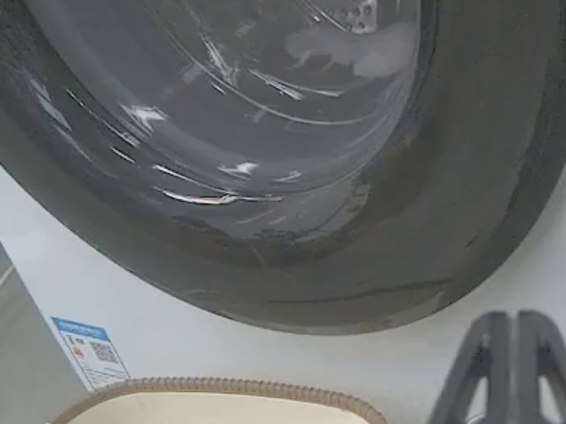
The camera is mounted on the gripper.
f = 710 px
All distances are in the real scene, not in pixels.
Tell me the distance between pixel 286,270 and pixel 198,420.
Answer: roughly 0.223 m
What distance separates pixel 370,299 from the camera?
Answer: roughly 0.470 m
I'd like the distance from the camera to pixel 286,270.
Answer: roughly 0.501 m
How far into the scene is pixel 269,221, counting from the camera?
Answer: roughly 0.502 m
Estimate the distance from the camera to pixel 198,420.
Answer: roughly 0.653 m
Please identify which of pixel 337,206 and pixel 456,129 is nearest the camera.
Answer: pixel 456,129
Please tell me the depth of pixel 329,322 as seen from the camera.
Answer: roughly 0.504 m
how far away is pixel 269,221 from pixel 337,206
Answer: roughly 0.061 m
